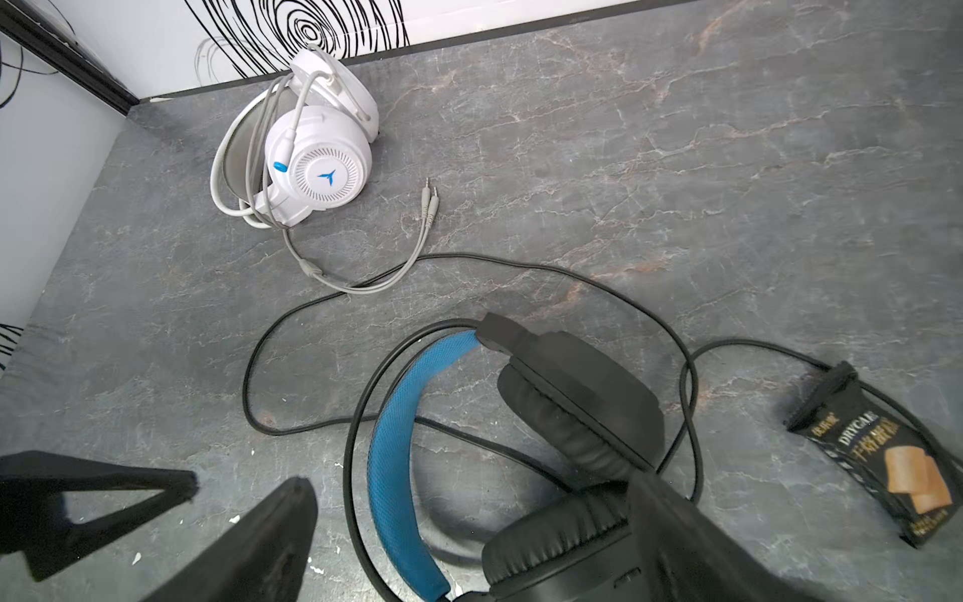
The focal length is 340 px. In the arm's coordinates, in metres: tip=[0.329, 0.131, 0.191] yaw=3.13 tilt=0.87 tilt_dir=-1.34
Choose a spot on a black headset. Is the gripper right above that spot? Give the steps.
Black headset: at (563, 555)
Going straight down, the gripper lands at: (532, 455)
Error right in the image ≈ 0.020 m
Error up in the image ≈ -0.036 m
Image right, in the arm's axes = (cos(yaw), sin(yaw)) = (cos(3.13), sin(3.13)) = (-1.000, 0.012)
Image up, in the arm's axes = (-sin(yaw), cos(yaw)) = (-0.012, -1.000)
Move = error right × image right + error up × image up = 0.020 × (-1.000, 0.012) + (-0.036) × (-0.012, -1.000) = (-0.020, 0.036) m
Target = tip + move = (0.329, 0.131) + (-0.020, 0.036) = (0.309, 0.167) m
Distance to move = √((-0.020)² + 0.036²) = 0.041 m
Lined up (within 0.02 m)? 0.041 ≥ 0.02, so no
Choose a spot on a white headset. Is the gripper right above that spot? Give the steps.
White headset: at (309, 151)
Going straight down, the gripper lands at: (532, 455)
Error right in the image ≈ -0.177 m
Error up in the image ≈ 0.242 m
Image right, in the arm's axes = (cos(yaw), sin(yaw)) = (cos(3.13), sin(3.13)) = (-1.000, 0.012)
Image up, in the arm's axes = (-sin(yaw), cos(yaw)) = (-0.012, -1.000)
Move = error right × image right + error up × image up = -0.177 × (-1.000, 0.012) + 0.242 × (-0.012, -1.000) = (0.174, -0.244) m
Target = tip + move = (0.329, 0.131) + (0.174, -0.244) = (0.503, -0.113) m
Distance to move = √(0.174² + (-0.244)²) = 0.300 m
Lined up (within 0.02 m)? 0.300 ≥ 0.02, so no
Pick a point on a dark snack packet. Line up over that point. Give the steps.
Dark snack packet: at (870, 456)
Going straight down, the gripper lands at: (532, 455)
Error right in the image ≈ 0.195 m
Error up in the image ≈ 0.002 m
Image right, in the arm's axes = (cos(yaw), sin(yaw)) = (cos(3.13), sin(3.13)) = (-1.000, 0.012)
Image up, in the arm's axes = (-sin(yaw), cos(yaw)) = (-0.012, -1.000)
Move = error right × image right + error up × image up = 0.195 × (-1.000, 0.012) + 0.002 × (-0.012, -1.000) = (-0.195, 0.000) m
Target = tip + move = (0.329, 0.131) + (-0.195, 0.000) = (0.134, 0.131) m
Distance to move = √((-0.195)² + 0.000²) = 0.195 m
Lined up before the move (within 0.02 m)? 0.195 ≥ 0.02, so no
